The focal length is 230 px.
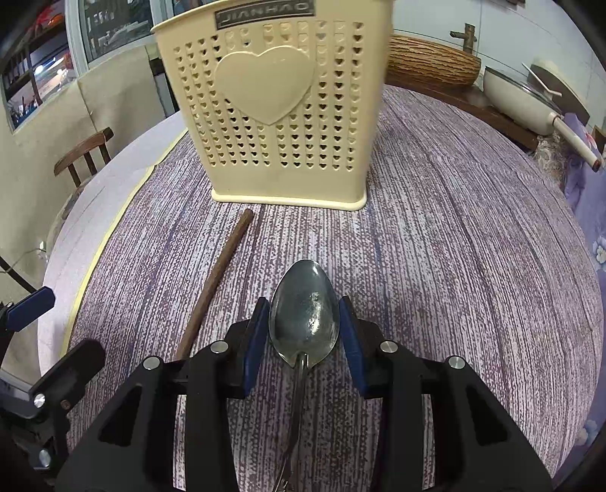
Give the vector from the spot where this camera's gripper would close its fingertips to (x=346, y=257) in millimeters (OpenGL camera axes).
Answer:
(27, 28, -21)

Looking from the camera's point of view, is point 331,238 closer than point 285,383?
No

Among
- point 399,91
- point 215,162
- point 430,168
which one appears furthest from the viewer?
point 399,91

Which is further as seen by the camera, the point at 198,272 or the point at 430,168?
the point at 430,168

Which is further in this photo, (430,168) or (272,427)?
(430,168)

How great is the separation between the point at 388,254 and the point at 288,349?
0.291ft

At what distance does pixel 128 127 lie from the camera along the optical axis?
2.049ft

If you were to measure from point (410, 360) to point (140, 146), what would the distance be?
0.441m

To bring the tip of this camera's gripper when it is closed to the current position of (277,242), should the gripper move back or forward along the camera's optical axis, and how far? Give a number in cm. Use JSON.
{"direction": "forward", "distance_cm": 3.0}

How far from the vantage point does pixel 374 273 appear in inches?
5.57

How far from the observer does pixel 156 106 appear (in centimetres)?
68.5

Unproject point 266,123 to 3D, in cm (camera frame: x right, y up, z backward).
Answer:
(-2.3, 7.4, -12.7)

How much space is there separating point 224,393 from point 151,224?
0.176 metres

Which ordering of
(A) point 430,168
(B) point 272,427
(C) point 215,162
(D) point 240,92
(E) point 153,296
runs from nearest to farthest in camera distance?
(B) point 272,427
(D) point 240,92
(E) point 153,296
(C) point 215,162
(A) point 430,168

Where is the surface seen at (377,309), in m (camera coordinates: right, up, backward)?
(0.043, -0.038, -0.127)

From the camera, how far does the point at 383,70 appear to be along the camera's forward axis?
0.093 metres

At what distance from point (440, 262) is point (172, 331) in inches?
7.21

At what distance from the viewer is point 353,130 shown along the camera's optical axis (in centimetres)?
12.6

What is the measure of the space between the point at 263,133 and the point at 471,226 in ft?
0.587

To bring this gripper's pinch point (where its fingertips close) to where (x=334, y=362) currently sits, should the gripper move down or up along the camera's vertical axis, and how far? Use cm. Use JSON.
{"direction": "down", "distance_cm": 2.5}

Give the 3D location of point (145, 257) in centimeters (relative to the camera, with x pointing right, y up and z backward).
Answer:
(-12.9, -1.1, -15.7)

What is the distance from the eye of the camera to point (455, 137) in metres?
0.261

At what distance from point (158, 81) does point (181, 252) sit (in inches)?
37.16

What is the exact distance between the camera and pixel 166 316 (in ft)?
0.418

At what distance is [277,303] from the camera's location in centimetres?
11.4

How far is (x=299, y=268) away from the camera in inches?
4.75

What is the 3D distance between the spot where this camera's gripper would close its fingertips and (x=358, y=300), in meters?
0.031
